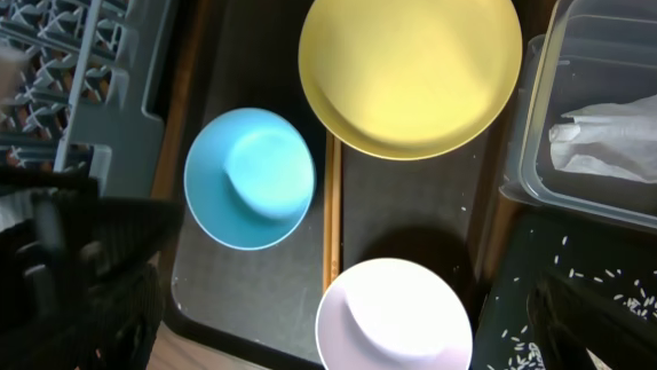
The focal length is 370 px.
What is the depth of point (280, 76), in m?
0.36
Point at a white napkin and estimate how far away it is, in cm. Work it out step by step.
Pixel: (638, 141)
Edge pixels: (630, 103), (630, 179)
Apparent span = 179 − 103 = 76 px
Real span ≈ 5.6 cm
Distance from the camera = focal length × real span ÷ apparent span = 370 × 5.6 ÷ 76 = 27.3 cm
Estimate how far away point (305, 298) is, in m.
0.35
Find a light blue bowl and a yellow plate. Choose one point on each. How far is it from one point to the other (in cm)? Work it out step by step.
Light blue bowl: pixel (248, 167), depth ≈ 35.9 cm
Yellow plate: pixel (411, 44), depth ≈ 33.1 cm
Gap in the image plane ≈ 18.8 cm
Depth gap = 35.9 − 33.1 = 2.8 cm
Straight-line distance = √(gap in the image plane² + depth gap²) = √(18.8² + 2.8²) = 19.0 cm
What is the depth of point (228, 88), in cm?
37.3
